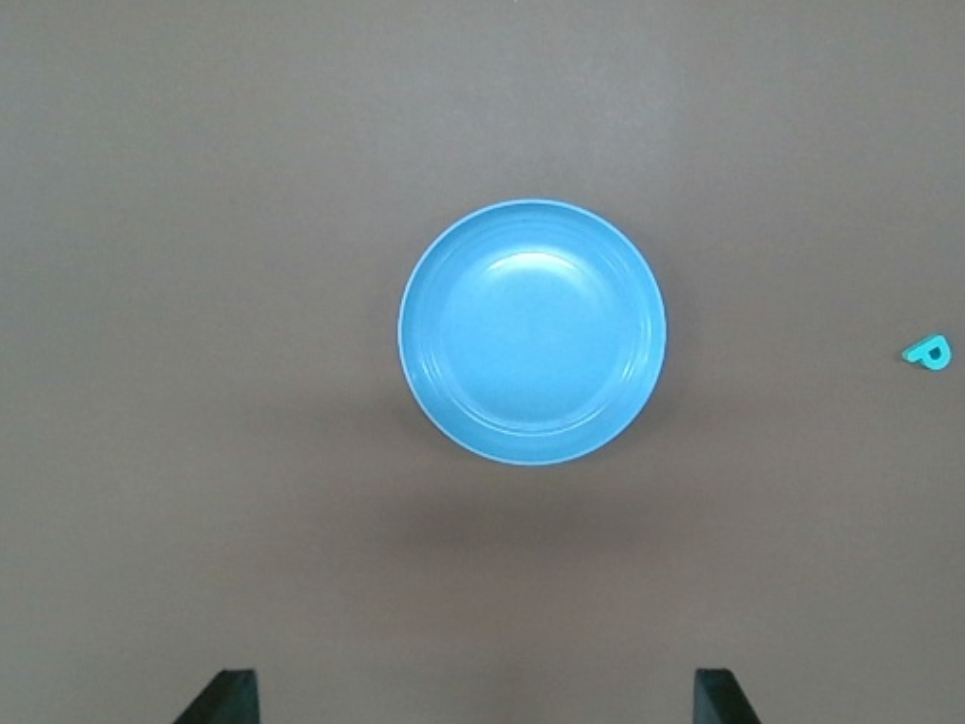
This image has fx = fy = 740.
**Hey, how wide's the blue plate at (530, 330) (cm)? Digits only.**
19.7

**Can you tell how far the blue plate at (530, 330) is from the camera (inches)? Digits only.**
22.2

